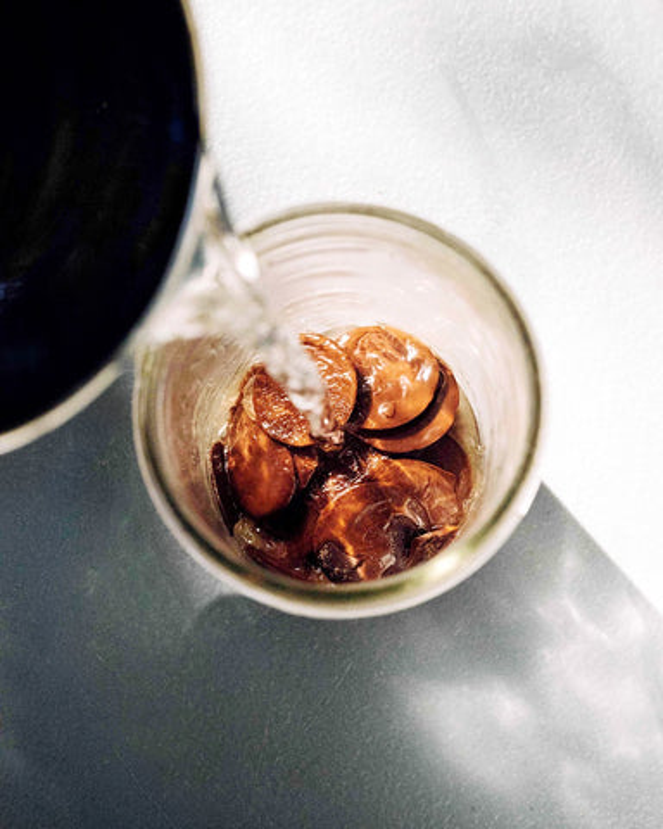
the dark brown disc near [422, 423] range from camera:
30.0cm
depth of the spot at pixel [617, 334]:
33.6cm
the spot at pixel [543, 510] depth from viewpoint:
33.1cm
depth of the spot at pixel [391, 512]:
29.8cm
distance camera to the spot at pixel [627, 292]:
33.7cm
